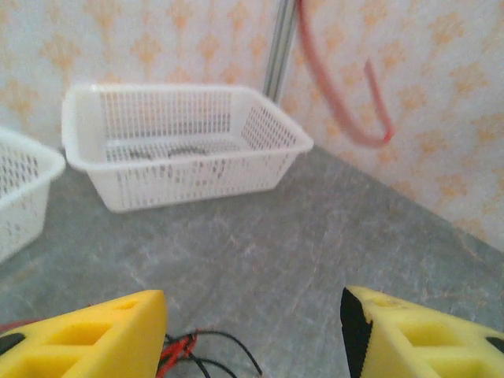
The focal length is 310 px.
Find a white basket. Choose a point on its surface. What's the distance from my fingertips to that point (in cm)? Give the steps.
Where the fingertips would meet: pixel (252, 304), depth ≈ 9.4 cm
White basket: pixel (153, 146), depth ≈ 59.1 cm
Ahead = object depth - fingertip depth = 59.1 - 9.4 = 49.7 cm
Right of the fingertips ≈ -18.3 cm
Down from the fingertips ≈ -11.8 cm
Straight-line distance = sqrt(ahead^2 + right^2 + down^2) = sqrt(49.7^2 + (-18.3)^2 + (-11.8)^2) = 54.3 cm
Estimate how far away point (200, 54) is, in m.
0.648
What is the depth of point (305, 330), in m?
0.344
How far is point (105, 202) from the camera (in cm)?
42.2
